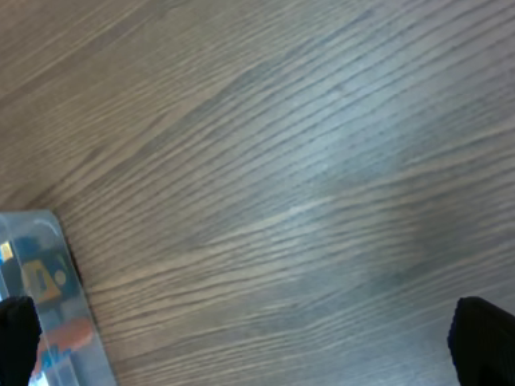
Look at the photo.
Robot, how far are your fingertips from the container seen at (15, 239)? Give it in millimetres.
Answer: 326 millimeters
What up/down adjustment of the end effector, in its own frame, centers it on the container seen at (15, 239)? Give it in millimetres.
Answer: 137 millimeters down
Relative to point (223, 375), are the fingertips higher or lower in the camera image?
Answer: higher
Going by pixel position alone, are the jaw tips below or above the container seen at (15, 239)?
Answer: below
